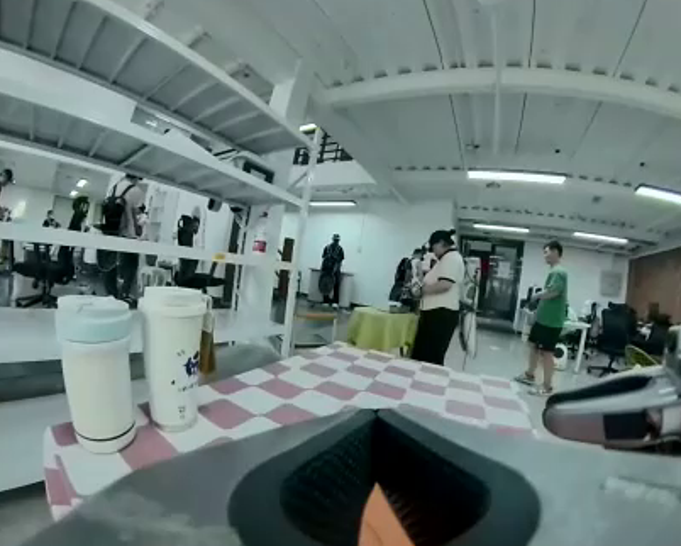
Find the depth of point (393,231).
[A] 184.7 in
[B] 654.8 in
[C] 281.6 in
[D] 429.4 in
[A] 184.7 in
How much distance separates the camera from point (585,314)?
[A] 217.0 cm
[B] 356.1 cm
[B] 356.1 cm
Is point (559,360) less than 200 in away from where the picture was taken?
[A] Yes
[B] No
[A] Yes
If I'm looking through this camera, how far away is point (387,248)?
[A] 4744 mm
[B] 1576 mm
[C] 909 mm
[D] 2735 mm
[A] 4744 mm
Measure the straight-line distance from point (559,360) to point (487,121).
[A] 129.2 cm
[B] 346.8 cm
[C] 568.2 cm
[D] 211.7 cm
[B] 346.8 cm
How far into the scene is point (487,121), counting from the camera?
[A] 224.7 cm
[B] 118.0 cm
[A] 224.7 cm
